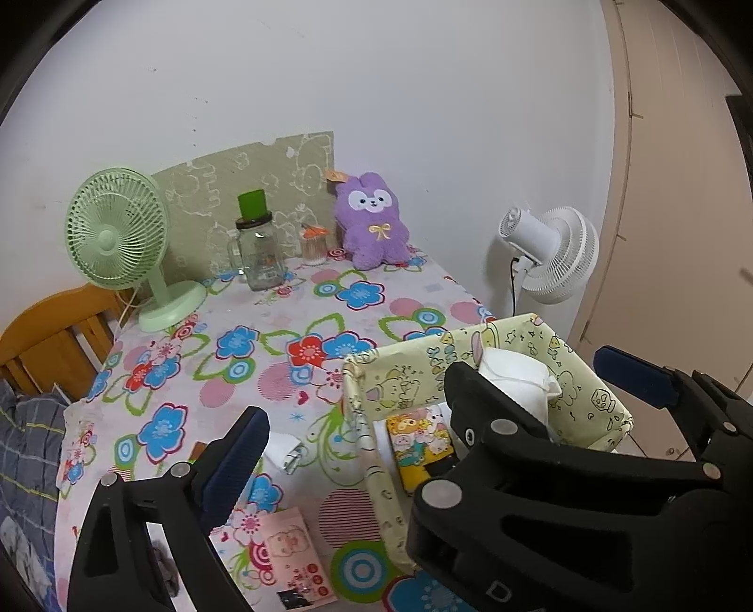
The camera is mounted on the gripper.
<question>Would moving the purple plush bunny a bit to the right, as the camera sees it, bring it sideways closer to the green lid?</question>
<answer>no</answer>
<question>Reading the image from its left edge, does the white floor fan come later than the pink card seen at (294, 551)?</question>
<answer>yes</answer>
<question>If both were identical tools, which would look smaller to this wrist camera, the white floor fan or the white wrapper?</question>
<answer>the white floor fan</answer>
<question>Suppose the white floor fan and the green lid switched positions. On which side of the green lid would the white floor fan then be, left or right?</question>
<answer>left</answer>
